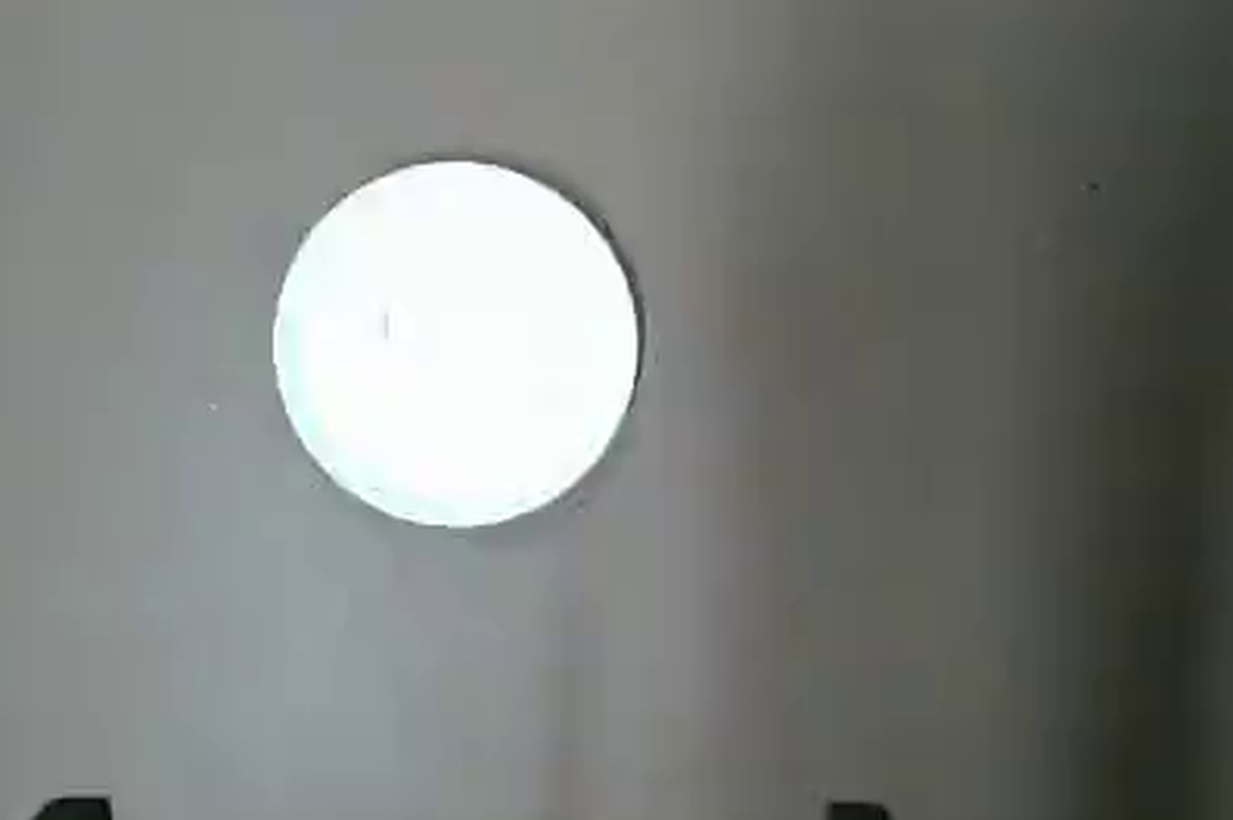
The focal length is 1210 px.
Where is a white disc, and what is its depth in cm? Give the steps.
Location: (454, 333)
Endpoints: (293, 263), (615, 424)
Span in pixels = sqrt((615 - 293)^2 + (424 - 263)^2) = 360 px
Actual span: about 18.4 cm
Depth = focal length * actual span / span in pixels = 1210 * 18.4 / 360 = 61.8 cm
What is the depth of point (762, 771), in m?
0.645
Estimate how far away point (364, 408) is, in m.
0.626
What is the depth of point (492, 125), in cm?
62.1
